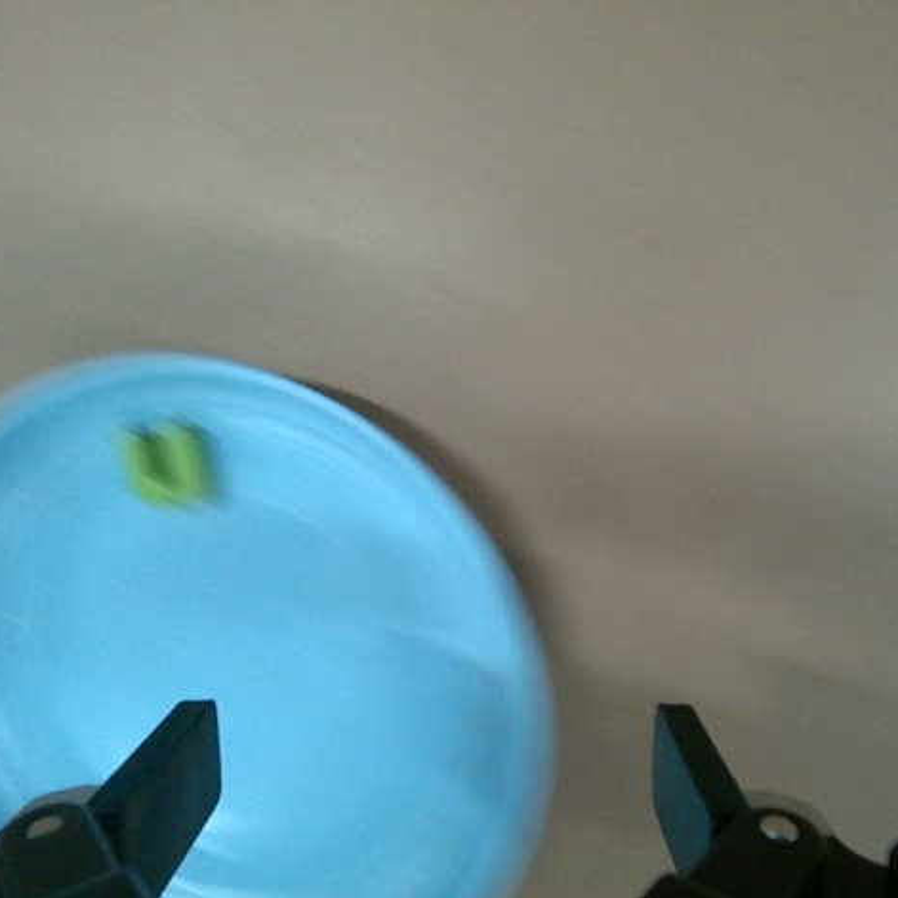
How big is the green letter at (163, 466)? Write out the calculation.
Physical span ≈ 2.5 cm
Opposite edges: (127, 476), (210, 455)
Span in the image = √((210 - 127)² + (476 - 455)²) = 86 px
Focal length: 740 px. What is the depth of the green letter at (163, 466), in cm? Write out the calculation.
Distance = focal length · physical span / span in the image = 740 · 2.5 / 86 = 21.5 cm
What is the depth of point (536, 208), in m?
0.201
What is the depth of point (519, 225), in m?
0.202
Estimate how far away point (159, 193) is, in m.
0.215
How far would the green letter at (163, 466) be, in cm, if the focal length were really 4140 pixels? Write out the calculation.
Distance = focal length · physical span / span in the image = 4140 · 2.5 / 86 = 120.3 cm
